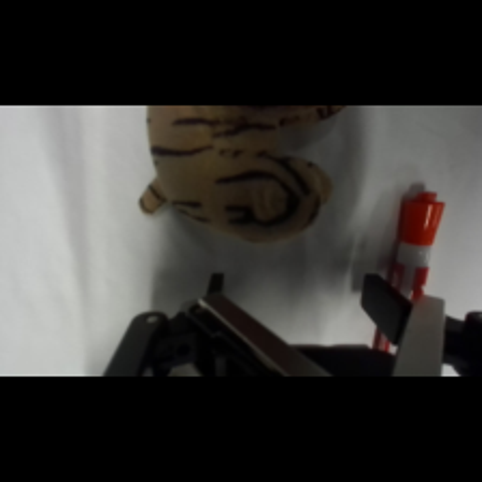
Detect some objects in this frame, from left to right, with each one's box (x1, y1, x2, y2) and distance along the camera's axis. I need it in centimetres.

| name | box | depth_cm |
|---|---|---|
| tiger plush toy | [140, 105, 344, 243] | 8.5 |
| red marker | [374, 192, 445, 351] | 14.5 |

